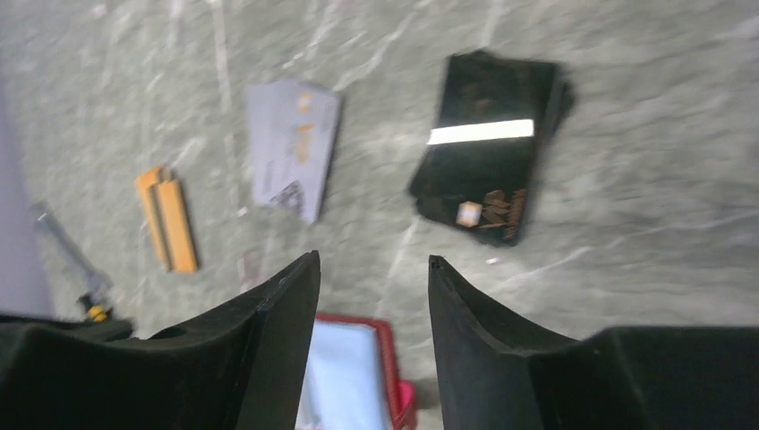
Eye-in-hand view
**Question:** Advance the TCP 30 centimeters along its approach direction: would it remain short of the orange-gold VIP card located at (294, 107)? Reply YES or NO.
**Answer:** NO

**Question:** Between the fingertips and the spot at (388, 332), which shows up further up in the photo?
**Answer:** The fingertips

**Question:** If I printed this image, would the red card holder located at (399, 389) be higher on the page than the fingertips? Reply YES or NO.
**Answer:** NO

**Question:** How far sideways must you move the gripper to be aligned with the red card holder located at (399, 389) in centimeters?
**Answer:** Right by 1.4 centimeters

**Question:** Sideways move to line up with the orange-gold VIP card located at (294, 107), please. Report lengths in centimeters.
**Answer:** Left by 5.5 centimeters

